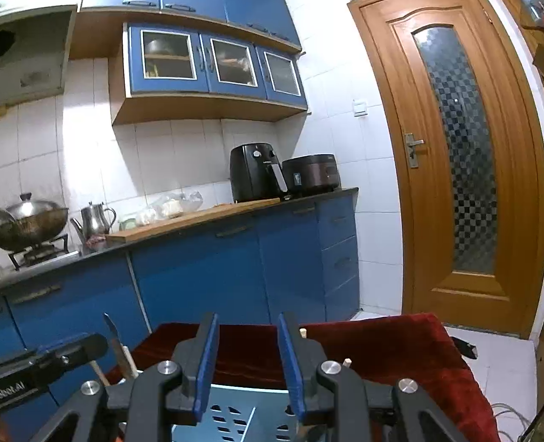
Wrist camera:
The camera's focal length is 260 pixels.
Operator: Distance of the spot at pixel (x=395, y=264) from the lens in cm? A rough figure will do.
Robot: Approximately 136 cm
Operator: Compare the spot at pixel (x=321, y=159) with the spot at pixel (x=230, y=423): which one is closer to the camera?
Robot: The spot at pixel (x=230, y=423)
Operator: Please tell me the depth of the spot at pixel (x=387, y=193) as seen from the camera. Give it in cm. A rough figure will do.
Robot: Approximately 133 cm
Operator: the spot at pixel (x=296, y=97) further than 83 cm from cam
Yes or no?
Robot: Yes
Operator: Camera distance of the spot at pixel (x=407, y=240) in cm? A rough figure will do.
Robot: Approximately 128 cm
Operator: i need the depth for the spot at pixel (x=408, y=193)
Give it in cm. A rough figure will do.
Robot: Approximately 124 cm
